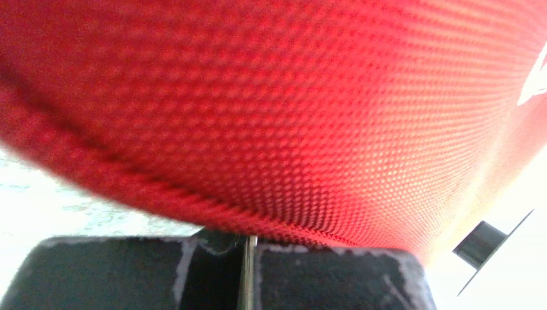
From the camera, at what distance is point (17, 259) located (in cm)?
12.8

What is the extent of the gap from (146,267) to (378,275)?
0.03m

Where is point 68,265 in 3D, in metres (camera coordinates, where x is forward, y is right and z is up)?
(0.032, -0.024, -0.013)

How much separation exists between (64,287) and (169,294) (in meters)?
0.01

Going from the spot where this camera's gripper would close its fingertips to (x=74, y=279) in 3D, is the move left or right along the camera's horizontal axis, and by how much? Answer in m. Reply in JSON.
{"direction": "left", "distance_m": 0.016}

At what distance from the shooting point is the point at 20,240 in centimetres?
12.4

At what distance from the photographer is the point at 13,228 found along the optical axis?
120 millimetres

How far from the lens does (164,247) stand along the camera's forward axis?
0.112ft

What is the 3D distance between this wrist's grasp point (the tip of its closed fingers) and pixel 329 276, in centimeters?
11.8

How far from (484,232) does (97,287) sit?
0.58 metres

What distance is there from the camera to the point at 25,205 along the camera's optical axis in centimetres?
11.8

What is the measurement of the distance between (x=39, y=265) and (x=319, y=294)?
0.108 feet

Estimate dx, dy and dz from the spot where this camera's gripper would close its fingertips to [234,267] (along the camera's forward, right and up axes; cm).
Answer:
(-9.9, -0.1, -0.2)

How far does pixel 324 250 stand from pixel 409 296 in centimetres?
1.0

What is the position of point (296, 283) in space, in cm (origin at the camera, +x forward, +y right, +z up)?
(3.1, 0.3, -1.4)

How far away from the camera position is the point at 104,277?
0.03 metres

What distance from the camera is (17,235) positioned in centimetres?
12.3

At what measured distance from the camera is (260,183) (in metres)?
0.07

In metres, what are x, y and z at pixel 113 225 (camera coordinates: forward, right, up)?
(0.148, -0.085, -0.036)

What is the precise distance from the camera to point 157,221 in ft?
0.54
